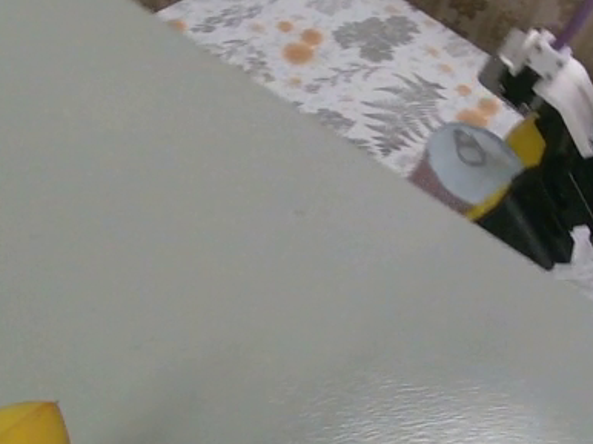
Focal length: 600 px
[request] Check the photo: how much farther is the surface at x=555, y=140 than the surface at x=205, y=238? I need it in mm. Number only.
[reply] 158
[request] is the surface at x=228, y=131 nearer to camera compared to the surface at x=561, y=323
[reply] No.
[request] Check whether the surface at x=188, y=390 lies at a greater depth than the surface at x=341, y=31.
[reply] No.
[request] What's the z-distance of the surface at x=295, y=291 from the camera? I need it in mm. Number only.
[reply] 185
